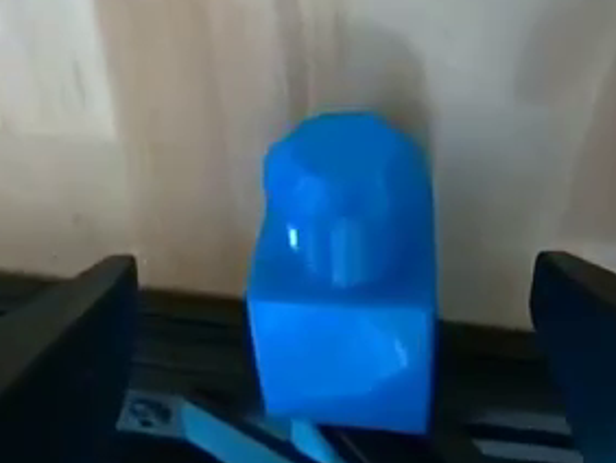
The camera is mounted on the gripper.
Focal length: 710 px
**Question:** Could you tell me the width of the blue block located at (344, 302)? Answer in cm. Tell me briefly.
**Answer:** From the image, the width of the blue block located at (344, 302) is estimated at 3.0cm.

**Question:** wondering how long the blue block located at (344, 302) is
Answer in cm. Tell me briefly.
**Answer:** Lengthwise, the blue block located at (344, 302) comes in at around 5.8cm.

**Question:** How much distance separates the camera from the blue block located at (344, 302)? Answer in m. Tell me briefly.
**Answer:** The depth of the blue block located at (344, 302) is 0.115m.

